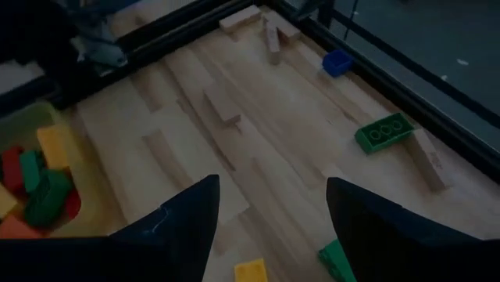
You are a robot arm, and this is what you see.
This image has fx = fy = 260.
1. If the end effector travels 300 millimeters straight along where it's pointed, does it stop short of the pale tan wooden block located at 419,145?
no
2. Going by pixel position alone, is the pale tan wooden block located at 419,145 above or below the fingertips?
above
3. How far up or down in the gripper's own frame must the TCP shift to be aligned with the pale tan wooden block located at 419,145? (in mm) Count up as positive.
-56
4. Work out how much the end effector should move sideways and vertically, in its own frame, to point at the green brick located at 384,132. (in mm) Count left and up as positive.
-161, -48
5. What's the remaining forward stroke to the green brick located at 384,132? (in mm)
217
